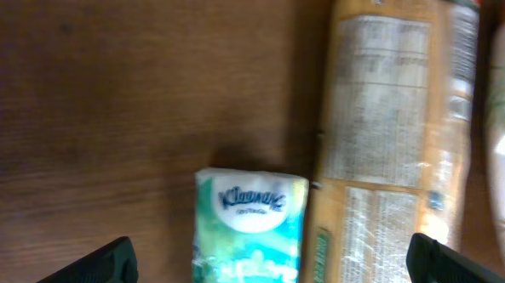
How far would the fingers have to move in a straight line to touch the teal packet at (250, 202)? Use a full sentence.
Distance from the claw tips to the teal packet at (250, 202) is estimated at 1.2 in.
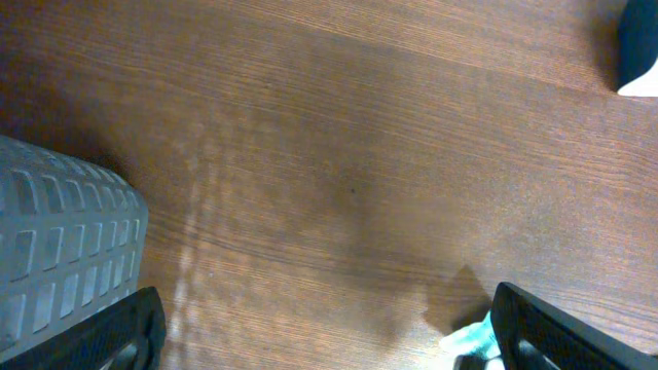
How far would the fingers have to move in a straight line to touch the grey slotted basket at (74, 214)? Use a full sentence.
Distance from the claw tips to the grey slotted basket at (74, 214) is estimated at 8.5 in.
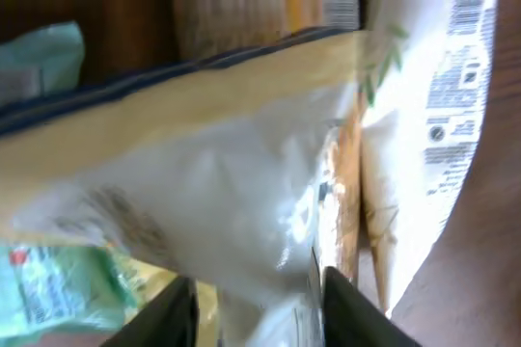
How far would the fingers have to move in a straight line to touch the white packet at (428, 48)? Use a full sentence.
Distance from the claw tips to the white packet at (428, 48) is estimated at 5.0 in.
